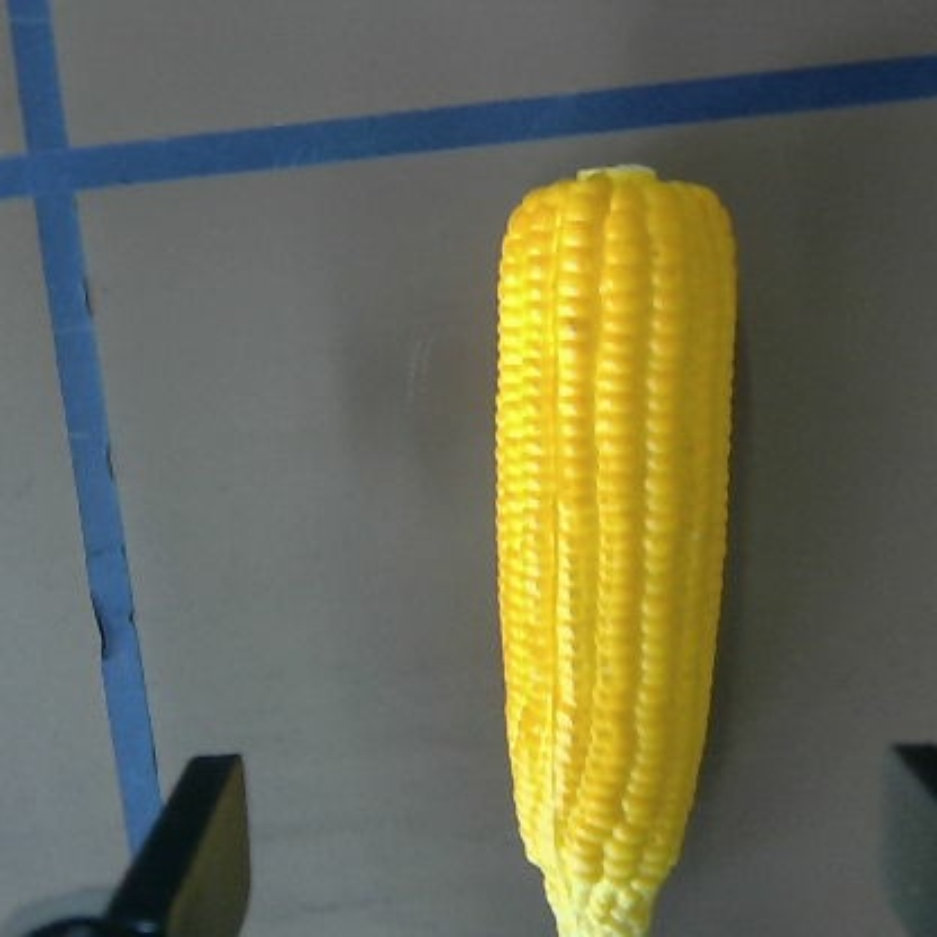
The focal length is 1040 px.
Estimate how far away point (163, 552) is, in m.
0.254
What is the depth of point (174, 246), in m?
0.245
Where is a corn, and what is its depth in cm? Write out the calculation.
Location: (616, 273)
Endpoints: (498, 549), (721, 554)
Span in pixels = √((721 − 498)² + (554 − 549)²) = 223 px
Physical span ≈ 4.7 cm
Depth = focal length × physical span / span in pixels = 1040 × 4.7 / 223 = 21.9 cm
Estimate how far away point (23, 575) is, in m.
0.255
